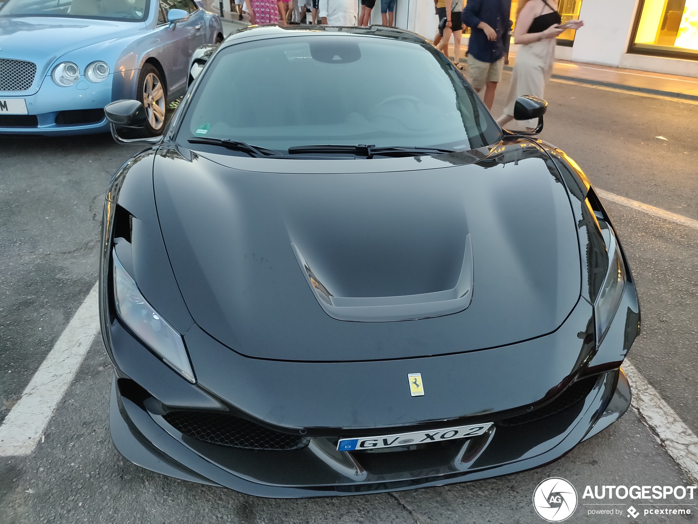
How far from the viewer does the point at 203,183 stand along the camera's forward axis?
6.41 feet

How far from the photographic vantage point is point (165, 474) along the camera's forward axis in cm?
144

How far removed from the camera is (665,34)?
34.3 feet

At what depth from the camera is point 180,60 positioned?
225 inches

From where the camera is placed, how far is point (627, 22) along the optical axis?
35.0 ft

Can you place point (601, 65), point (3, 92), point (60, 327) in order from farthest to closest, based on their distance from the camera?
1. point (601, 65)
2. point (3, 92)
3. point (60, 327)

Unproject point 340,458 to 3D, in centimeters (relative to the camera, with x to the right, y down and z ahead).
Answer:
(-2, 51, 138)

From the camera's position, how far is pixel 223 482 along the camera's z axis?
54.7 inches

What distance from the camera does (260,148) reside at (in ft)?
7.20

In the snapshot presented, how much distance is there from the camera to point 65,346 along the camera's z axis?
92.0 inches

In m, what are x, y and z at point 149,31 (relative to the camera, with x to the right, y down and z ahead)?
(-1.95, -2.25, 5.14)

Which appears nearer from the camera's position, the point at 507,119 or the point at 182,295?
the point at 182,295

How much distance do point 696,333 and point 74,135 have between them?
17.1 ft

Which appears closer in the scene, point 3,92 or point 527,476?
point 527,476

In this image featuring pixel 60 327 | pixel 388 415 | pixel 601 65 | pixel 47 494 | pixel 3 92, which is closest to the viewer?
pixel 388 415

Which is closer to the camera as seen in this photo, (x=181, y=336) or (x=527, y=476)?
(x=181, y=336)

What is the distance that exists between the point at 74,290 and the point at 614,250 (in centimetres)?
254

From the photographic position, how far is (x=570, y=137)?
5730mm

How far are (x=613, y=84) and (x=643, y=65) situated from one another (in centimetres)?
236

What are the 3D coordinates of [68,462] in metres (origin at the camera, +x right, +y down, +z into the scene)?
(-0.93, 0.67, 1.75)

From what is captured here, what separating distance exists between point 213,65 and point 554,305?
203 cm

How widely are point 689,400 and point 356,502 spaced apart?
1.39 meters

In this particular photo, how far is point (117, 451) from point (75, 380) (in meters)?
0.53
